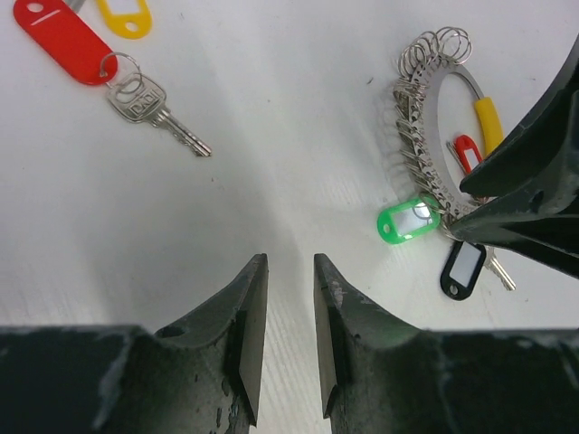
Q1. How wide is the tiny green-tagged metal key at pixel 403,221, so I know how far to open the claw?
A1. ~0.023 m

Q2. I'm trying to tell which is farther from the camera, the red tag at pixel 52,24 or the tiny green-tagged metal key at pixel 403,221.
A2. the tiny green-tagged metal key

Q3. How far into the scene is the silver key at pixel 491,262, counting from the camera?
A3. ~0.246 m

